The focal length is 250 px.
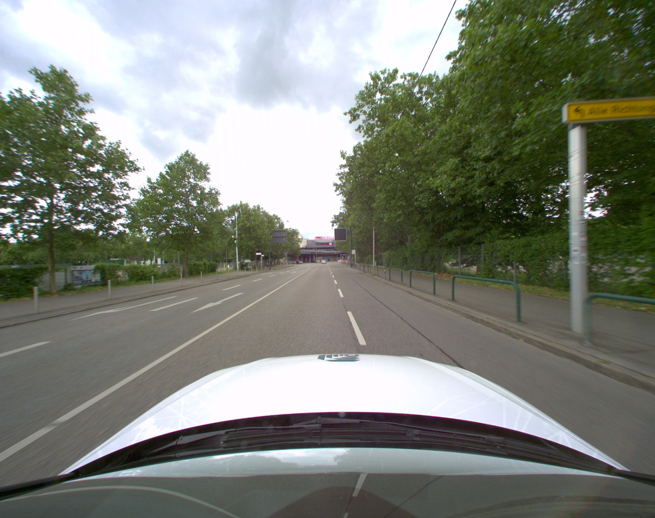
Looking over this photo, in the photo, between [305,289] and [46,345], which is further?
[305,289]

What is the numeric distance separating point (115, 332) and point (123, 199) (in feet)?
36.9

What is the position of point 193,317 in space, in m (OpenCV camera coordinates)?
(-3.82, 1.65, 7.41)

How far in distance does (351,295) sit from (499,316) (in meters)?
5.71

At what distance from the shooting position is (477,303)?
25.9 feet

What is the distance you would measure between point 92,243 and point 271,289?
35.8 feet

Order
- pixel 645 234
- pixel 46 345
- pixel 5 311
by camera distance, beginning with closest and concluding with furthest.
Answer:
1. pixel 46 345
2. pixel 645 234
3. pixel 5 311

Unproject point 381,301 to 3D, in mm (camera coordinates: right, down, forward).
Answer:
(1950, 1522, 9028)

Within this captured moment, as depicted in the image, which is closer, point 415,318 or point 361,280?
point 415,318

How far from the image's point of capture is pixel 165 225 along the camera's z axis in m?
22.2

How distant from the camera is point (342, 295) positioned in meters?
10.9

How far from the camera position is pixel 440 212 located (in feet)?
52.2

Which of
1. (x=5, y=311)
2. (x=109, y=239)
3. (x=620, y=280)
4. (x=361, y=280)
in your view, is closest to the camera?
(x=620, y=280)

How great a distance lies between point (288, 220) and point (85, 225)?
1129 inches

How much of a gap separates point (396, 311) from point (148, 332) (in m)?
6.41

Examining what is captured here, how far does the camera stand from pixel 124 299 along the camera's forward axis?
12369 mm

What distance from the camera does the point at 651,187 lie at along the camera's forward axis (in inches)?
305

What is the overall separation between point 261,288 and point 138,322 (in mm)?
7866

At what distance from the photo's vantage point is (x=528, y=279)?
11.1 m

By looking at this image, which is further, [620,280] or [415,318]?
[620,280]

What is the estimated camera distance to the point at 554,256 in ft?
31.9

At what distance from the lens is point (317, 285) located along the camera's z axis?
15.6 m

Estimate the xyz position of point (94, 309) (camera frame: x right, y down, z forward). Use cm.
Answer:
(-906, 194, 1020)
